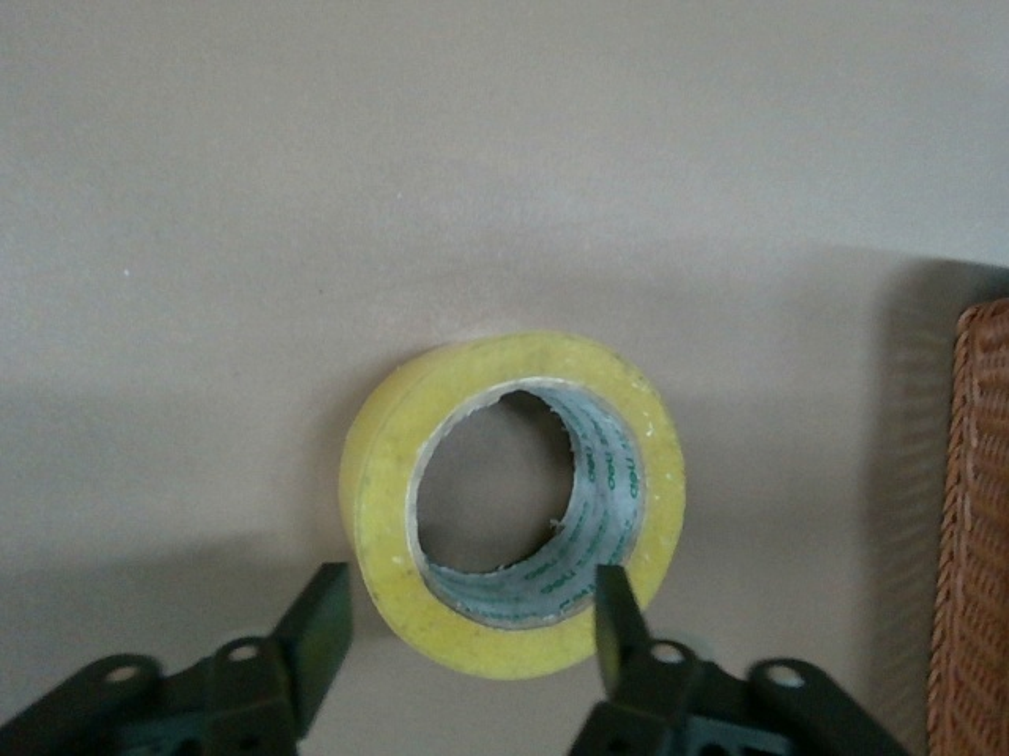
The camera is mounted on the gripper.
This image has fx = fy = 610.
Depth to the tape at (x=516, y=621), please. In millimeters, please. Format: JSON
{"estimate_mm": 187}
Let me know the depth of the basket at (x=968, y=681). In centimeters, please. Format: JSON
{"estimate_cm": 27.5}
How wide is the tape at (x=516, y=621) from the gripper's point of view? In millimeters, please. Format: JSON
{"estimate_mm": 109}
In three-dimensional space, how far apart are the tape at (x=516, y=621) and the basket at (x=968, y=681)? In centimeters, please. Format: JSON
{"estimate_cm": 23.2}
